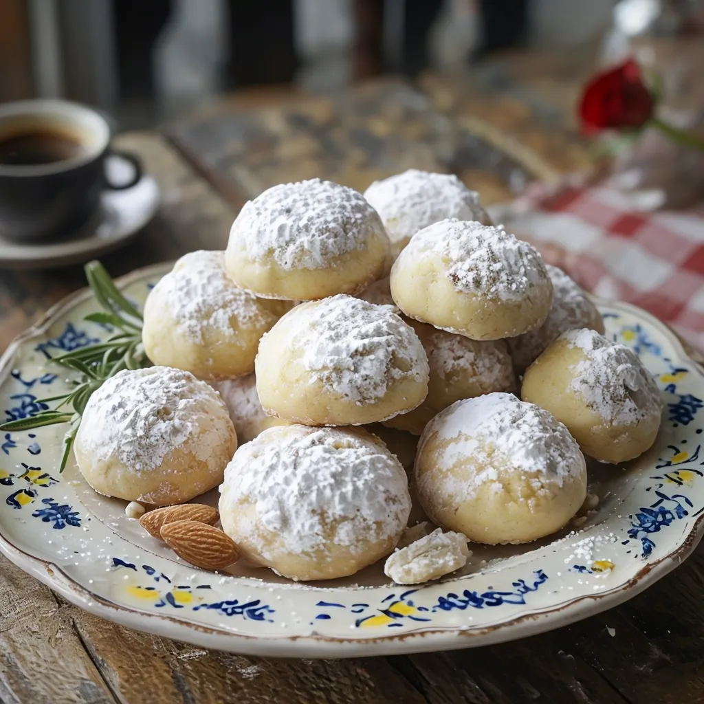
depth at the surface at <509, 273> = 18 inches
lens-to-whole almond at <201, 544> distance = 17 inches
the powdered sugar cookie at <315, 501> depth from viewpoint = 17 inches
direct distance the surface at <467, 562>–the whole almond at <201, 544> = 3 inches
the stack of cookies depth from viewpoint = 17 inches
distance camera to the surface at <532, 318> = 18 inches
the surface at <508, 452> range from camera = 17 inches
